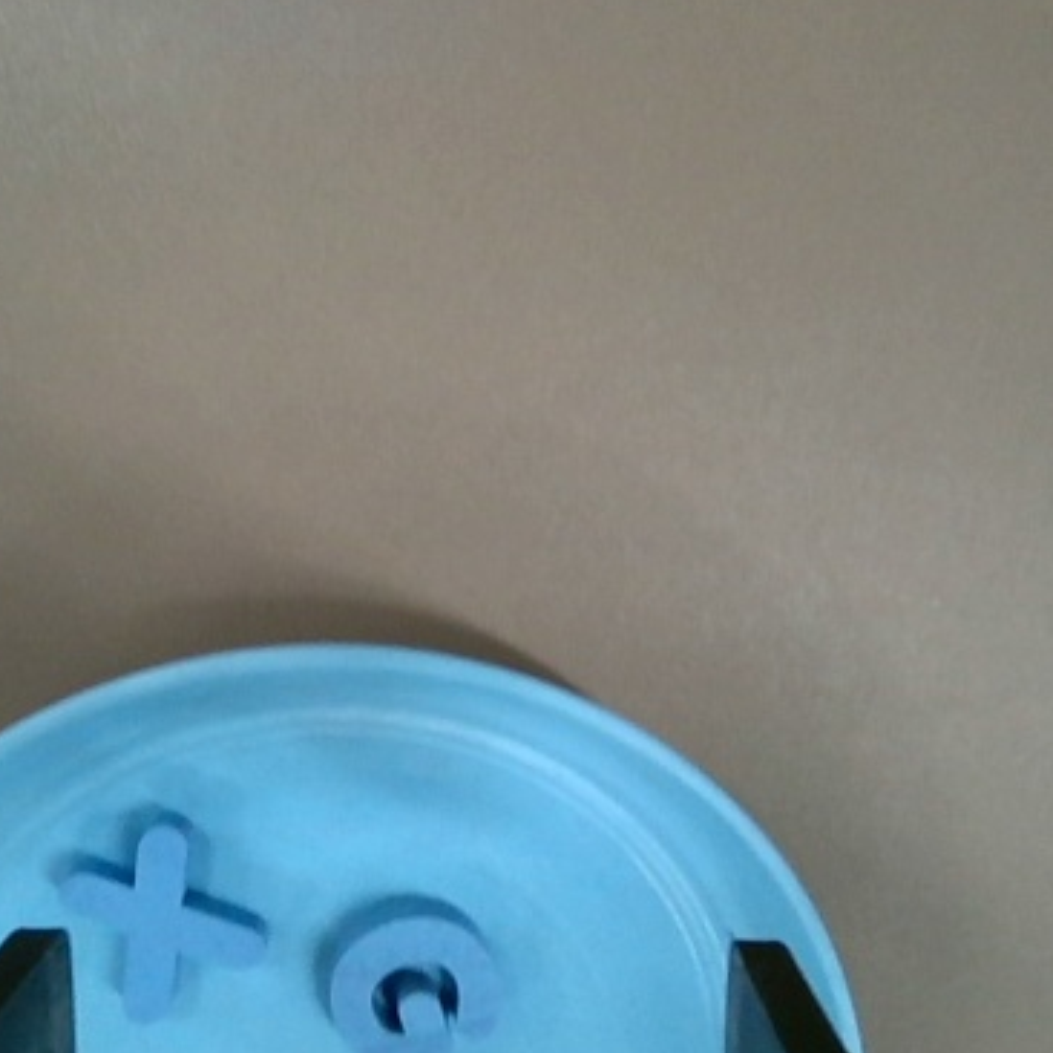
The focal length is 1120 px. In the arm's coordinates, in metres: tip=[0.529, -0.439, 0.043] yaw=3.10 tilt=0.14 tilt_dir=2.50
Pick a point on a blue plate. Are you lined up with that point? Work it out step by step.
Blue plate: at (338, 781)
Where the gripper would land: (388, 864)
Gap right in the image ≈ -0.009 m
Gap up in the image ≈ 0.018 m
Image right, in the arm's axes = (cos(yaw), sin(yaw)) = (cos(3.10), sin(3.10)) = (-0.999, 0.042)
Image up, in the arm's axes = (-sin(yaw), cos(yaw)) = (-0.042, -0.999)
Move = gap right · image right + gap up · image up = -0.009 · (-0.999, 0.042) + 0.018 · (-0.042, -0.999) = (0.008, -0.018) m
New position = tip + move = (0.529, -0.439) + (0.008, -0.018) = (0.537, -0.457) m
Distance to move = √(0.008² + (-0.018)²) = 0.01970 m
Lined up (within 0.02 m)? 0.01970 < 0.02, so yes
